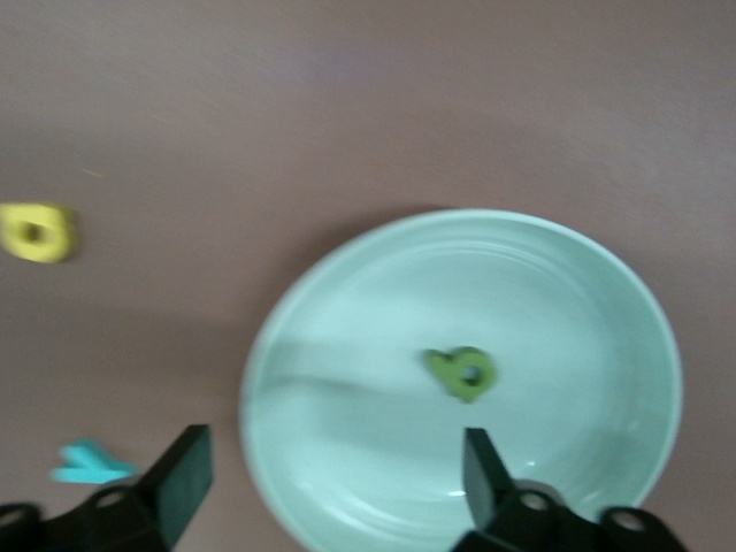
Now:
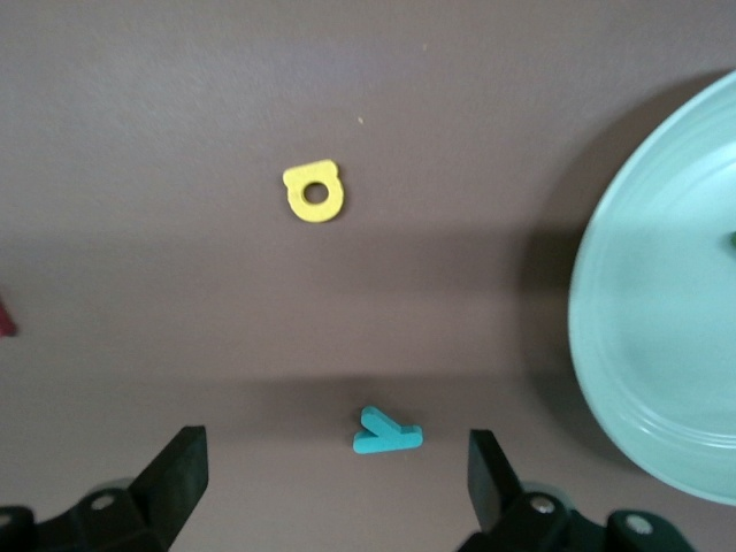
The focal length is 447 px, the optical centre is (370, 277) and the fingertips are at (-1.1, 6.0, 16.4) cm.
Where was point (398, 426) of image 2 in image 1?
[110, 461]
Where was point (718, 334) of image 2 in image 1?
[404, 435]
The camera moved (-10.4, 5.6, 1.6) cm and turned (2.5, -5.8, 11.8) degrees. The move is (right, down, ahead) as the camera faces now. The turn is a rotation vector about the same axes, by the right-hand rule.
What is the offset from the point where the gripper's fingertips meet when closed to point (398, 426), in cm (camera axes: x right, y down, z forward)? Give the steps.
Match in image 1: (110, 461)
Lens distortion: small
With the camera's turn undone = (110, 461) rotated by (-2.5, 5.8, -11.8) degrees = (205, 519)
Shift in x = 205 - 398 = -193 px
Pixels from centre = 205 - 370 = -165 px
Depth = (focal length * move right - pixels from centre * move ahead) / shift = (447 * (-10.4) - (-165) * 1.6) / (-193) = (-4648.8 - (-264)) / (-193) = -4384.8 / (-193) = 22.7 cm
Right of the camera = (x - centre x) * depth / focal length = (398 - 370) * 22.7 / 447 = 1.4 cm
Down from the camera = (y - centre y) * depth / focal length = (426 - 277) * 22.7 / 447 = 7.6 cm
Offset = (right, down, depth) - fingertips = (1.4, 7.6, 22.7) - (-1.1, 6.0, 16.4) = (2.5, 1.6, 6.3) cm
Would closing now pinch that exact spot? no
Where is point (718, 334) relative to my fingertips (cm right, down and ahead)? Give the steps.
Match in image 1: (404, 435)
Lens distortion: small
With the camera's turn undone = (404, 435) rotated by (-2.5, 5.8, -11.8) degrees = (486, 445)
Shift in x = 486 - 718 = -232 px
Pixels from centre = 486 - 370 = 116 px
Depth = (focal length * move right - pixels from centre * move ahead) / shift = (447 * (-10.4) - 116 * 1.6) / (-232) = (-4648.8 - 185.6) / (-232) = -4834.4 / (-232) = 20.8 cm
Right of the camera ≈ 16.4 cm
Down from the camera ≈ 2.7 cm
Offset = (right, down, depth) - fingertips = (16.4, 2.7, 20.8) - (-1.1, 6.0, 16.4) = (17.5, -3.3, 4.4) cm
Would closing now pinch that exact spot? no
